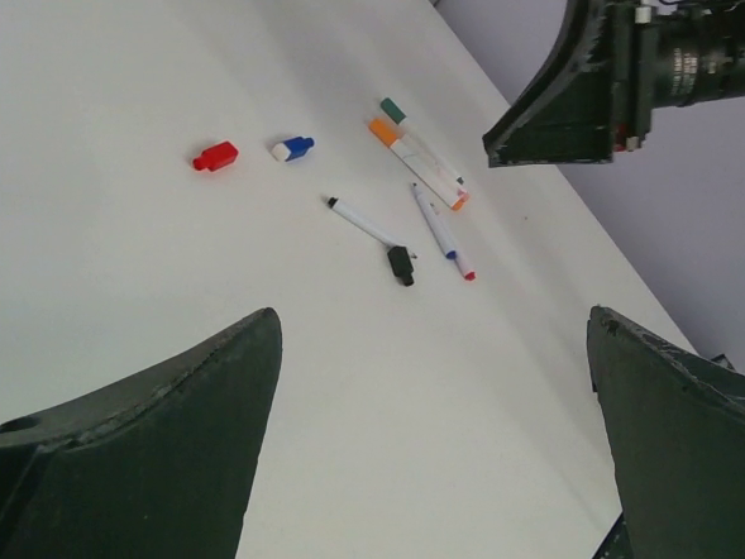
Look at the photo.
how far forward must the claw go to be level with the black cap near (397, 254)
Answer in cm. About 20.1cm.
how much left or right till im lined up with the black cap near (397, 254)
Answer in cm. 3.1cm to the left.
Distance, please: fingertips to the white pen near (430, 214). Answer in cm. About 36.5cm.
